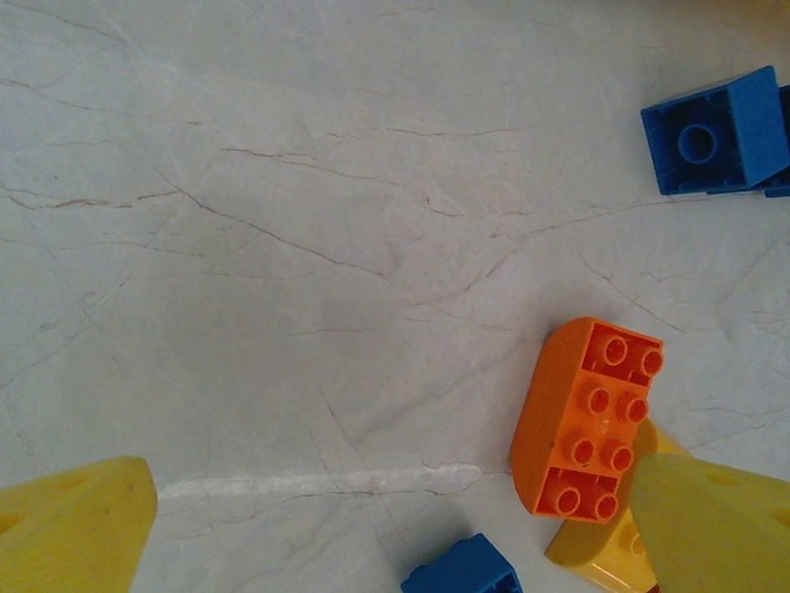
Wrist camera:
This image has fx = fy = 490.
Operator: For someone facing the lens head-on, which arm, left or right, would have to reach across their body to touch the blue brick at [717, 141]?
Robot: right
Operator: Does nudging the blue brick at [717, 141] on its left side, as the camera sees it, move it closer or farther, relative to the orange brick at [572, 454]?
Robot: farther
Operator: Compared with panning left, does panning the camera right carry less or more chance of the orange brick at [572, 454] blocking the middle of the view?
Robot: more
